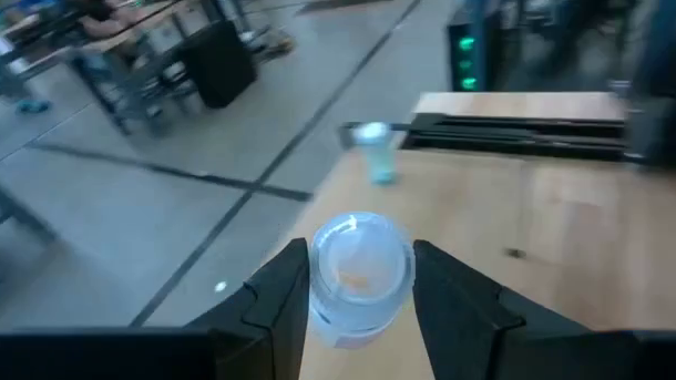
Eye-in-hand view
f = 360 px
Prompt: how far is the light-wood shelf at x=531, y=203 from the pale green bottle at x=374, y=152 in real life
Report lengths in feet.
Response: 0.9 feet.

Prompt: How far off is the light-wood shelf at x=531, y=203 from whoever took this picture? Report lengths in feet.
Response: 1.6 feet.

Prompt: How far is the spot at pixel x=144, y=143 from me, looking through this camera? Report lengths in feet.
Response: 10.5 feet.

